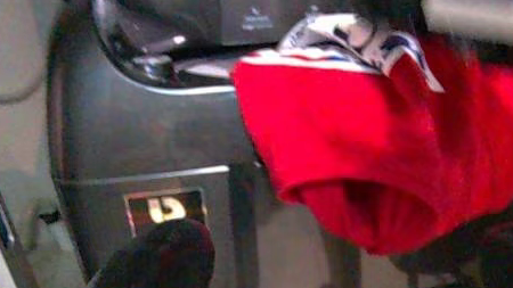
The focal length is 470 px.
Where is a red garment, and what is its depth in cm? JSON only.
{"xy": [398, 156], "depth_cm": 29.2}
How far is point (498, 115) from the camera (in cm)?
32.6
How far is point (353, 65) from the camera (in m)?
0.305
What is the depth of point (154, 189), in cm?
31.6
